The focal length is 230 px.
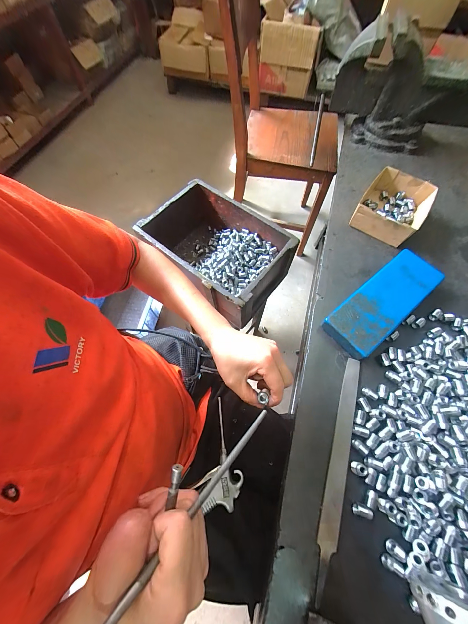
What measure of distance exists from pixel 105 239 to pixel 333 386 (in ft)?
1.277

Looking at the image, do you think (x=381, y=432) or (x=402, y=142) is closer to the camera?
(x=381, y=432)

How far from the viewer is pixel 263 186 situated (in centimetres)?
143.3

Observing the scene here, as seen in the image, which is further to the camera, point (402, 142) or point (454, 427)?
point (402, 142)

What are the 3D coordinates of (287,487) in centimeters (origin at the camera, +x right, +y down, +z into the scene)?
(7.4, 24.3, 31.8)

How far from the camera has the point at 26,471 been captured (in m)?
0.161

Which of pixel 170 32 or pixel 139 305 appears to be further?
pixel 170 32

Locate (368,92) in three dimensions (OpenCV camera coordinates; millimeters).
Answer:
(350, -571, 599)

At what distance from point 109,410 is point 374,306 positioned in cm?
42.3

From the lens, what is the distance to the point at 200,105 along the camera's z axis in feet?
5.905

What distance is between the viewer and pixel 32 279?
0.589 ft

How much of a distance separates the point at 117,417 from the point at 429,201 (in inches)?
28.44

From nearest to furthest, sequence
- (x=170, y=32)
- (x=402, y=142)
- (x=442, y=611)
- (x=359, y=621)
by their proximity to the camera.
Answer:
(x=442, y=611)
(x=359, y=621)
(x=402, y=142)
(x=170, y=32)

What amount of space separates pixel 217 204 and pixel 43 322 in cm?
58.1

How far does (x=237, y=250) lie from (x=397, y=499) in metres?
0.584

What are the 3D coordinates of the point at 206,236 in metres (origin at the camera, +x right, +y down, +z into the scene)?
(-0.090, -0.248, 0.756)

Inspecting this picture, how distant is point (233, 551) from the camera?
0.330m

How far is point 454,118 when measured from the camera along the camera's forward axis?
610mm

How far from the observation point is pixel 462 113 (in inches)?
23.51

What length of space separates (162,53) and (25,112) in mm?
1196

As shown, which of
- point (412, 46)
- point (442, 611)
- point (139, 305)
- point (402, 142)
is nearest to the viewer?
point (442, 611)

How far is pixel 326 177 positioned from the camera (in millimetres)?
842

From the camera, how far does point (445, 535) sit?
0.901 ft
